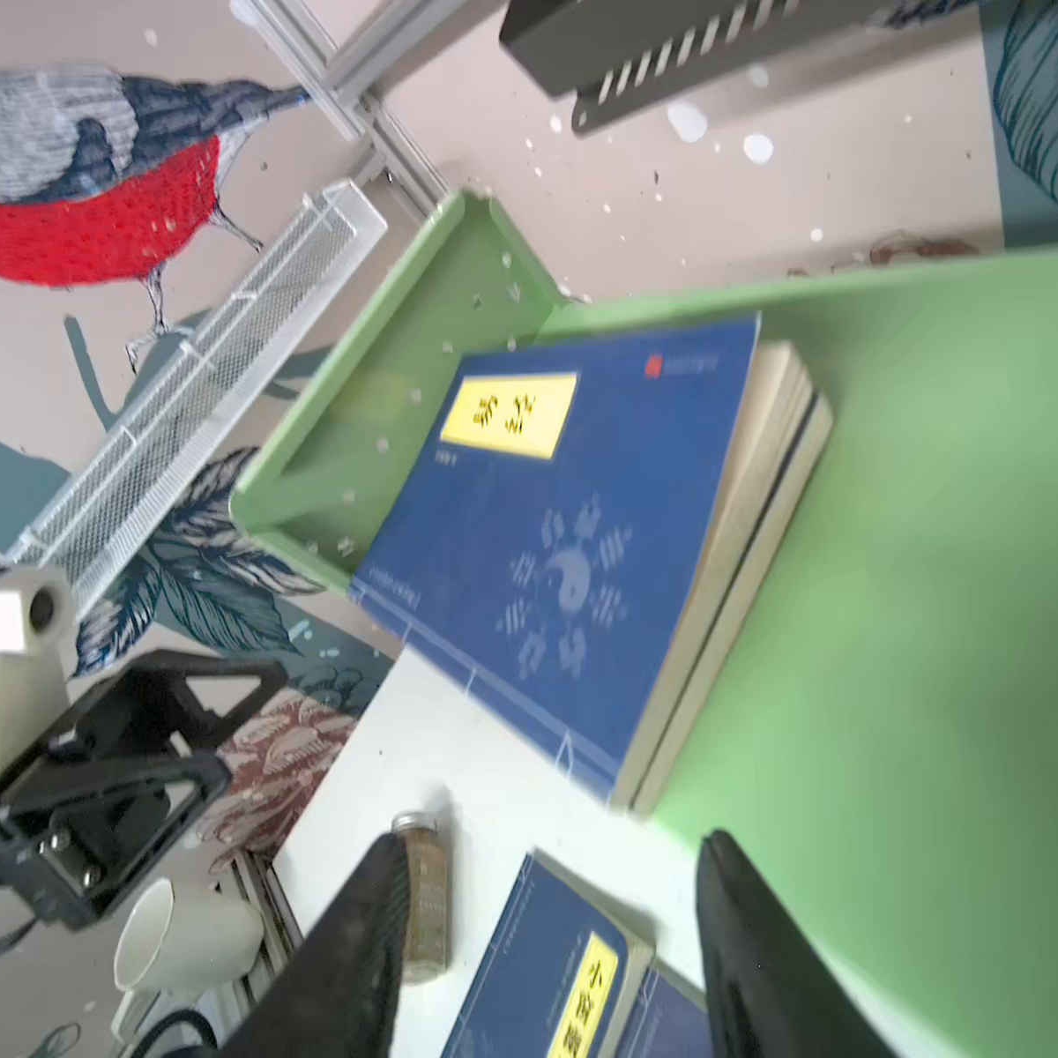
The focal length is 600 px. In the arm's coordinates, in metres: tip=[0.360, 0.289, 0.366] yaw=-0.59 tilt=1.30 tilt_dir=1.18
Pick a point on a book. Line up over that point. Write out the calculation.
Book: at (558, 982)
Where the gripper would land: (732, 946)
Error right in the picture ≈ -0.228 m
Error up in the picture ≈ 0.042 m, after correcting for the viewing angle (in raw pixels, the point is below the landing spot)
Picture right, in the arm's axes = (cos(yaw), sin(yaw)) = (cos(-0.59), sin(-0.59)) = (0.831, -0.556)
Picture up, in the arm's axes = (-sin(yaw), cos(yaw)) = (0.556, 0.831)
Move = error right × picture right + error up × picture up = -0.228 × (0.831, -0.556) + 0.042 × (0.556, 0.831) = (-0.166, 0.162) m
Goal = tip + move = (0.360, 0.289) + (-0.166, 0.162) = (0.194, 0.451) m
Length of the move = √((-0.166)² + 0.162²) = 0.232 m
Lined up already (within 0.02 m)? 0.232 ≥ 0.02, so no
